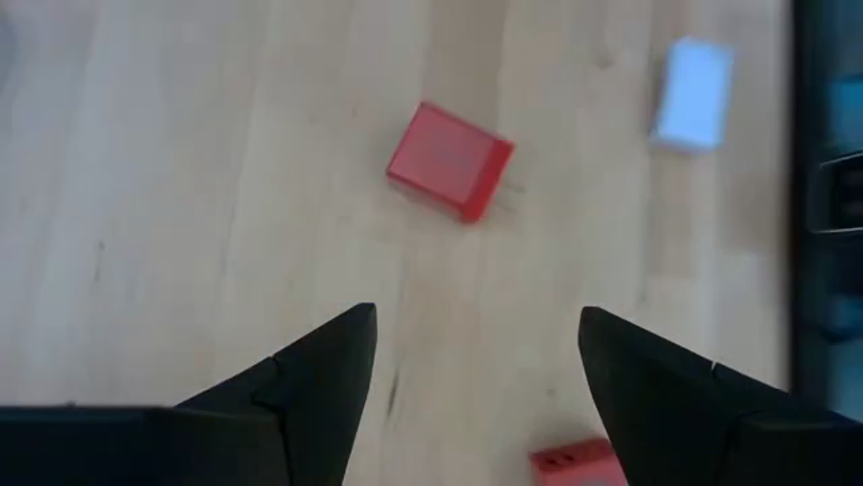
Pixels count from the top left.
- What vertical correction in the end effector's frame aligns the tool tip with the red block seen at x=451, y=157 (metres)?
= up by 0.022
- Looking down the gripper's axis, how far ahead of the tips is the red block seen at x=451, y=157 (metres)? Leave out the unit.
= 0.135
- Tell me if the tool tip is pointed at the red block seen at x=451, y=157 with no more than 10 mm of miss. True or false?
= false
